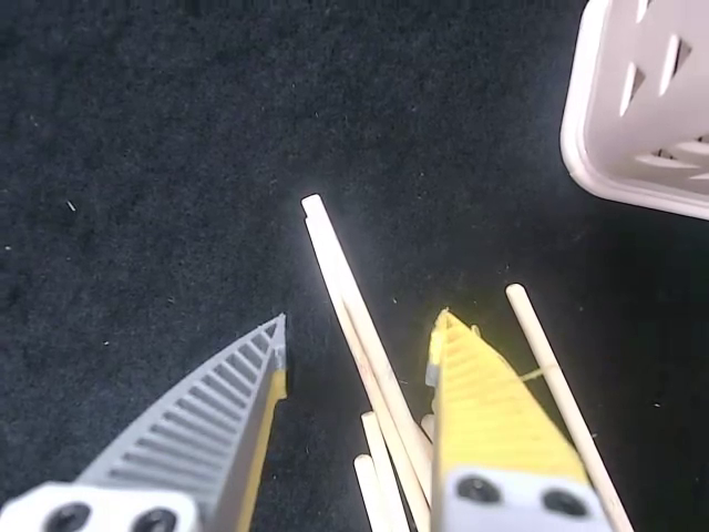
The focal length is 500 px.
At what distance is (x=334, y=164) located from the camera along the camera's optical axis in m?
0.165

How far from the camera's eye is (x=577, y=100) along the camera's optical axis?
0.164 meters

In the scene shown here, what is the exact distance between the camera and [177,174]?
163 mm

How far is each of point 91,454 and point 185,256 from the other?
69 mm

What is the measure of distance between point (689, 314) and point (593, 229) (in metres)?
0.043

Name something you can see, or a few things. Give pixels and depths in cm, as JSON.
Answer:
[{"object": "basket", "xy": [637, 111], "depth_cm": 13.5}]

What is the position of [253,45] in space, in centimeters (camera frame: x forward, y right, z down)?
(16.5, -2.9, -7.0)

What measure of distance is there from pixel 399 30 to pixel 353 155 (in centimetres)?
4.4

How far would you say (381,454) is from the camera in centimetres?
16.2

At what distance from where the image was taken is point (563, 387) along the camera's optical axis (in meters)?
0.164

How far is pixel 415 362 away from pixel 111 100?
0.426 feet

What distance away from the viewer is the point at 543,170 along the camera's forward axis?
0.168 m

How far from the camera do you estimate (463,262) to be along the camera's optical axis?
6.53 inches

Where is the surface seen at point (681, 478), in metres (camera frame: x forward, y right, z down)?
(0.167, 0.113, 0.073)

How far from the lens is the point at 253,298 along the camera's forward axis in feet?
0.533
